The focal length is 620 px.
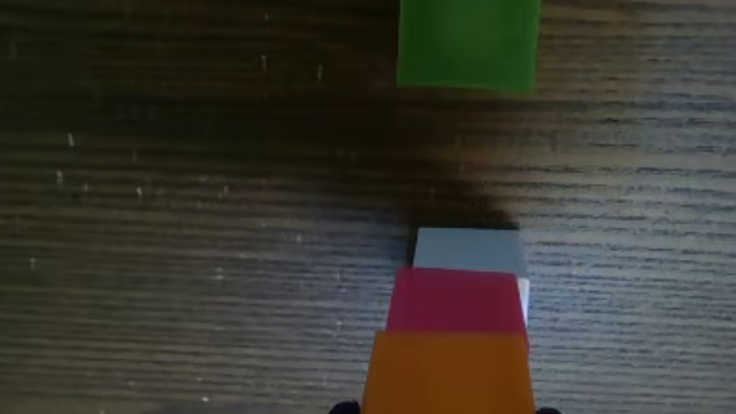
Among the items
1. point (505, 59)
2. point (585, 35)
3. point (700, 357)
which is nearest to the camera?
point (505, 59)

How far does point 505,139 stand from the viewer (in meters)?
0.144

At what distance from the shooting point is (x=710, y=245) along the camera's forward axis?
0.146 metres

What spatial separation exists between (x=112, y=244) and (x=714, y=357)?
6.45 inches

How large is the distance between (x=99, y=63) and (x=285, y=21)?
0.046 metres

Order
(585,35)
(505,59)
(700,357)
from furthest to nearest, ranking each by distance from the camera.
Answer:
(700,357)
(585,35)
(505,59)

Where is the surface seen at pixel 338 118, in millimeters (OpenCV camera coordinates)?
(-6, -21, 149)

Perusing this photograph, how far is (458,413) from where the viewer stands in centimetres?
8.5

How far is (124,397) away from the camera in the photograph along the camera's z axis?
0.616 ft

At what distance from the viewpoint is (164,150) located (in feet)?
0.518

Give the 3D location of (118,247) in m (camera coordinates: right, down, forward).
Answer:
(-0.065, 0.011, 0.170)

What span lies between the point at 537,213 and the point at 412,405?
0.077m

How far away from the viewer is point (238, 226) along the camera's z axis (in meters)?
0.162

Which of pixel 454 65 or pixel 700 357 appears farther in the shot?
pixel 700 357

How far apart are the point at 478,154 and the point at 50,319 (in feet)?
0.418

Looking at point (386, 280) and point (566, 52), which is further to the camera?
point (386, 280)

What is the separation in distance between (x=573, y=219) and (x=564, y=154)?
1.7 centimetres

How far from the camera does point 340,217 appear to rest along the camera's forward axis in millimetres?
158

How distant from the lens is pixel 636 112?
137 millimetres

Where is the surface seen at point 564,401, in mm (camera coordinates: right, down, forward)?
(56, 55, 168)

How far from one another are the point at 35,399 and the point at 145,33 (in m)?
0.117

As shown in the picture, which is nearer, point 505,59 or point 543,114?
point 505,59

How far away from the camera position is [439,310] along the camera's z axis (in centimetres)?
11.5
